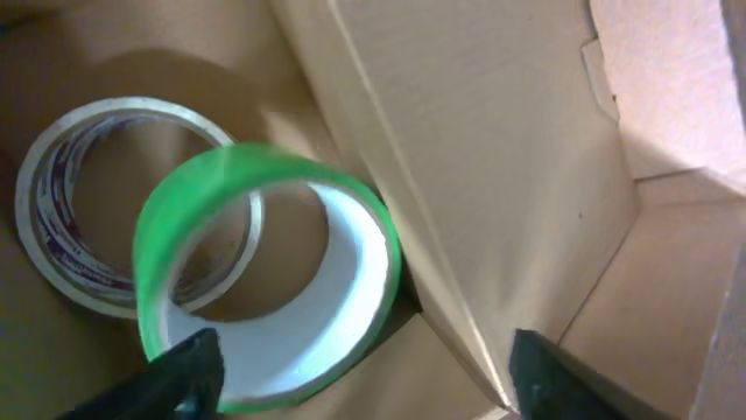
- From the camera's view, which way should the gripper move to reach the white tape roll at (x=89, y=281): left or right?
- left
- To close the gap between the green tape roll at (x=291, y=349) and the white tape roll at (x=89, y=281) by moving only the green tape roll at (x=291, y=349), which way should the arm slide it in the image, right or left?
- left
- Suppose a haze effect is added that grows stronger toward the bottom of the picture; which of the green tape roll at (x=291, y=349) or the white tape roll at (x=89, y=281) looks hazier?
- the green tape roll
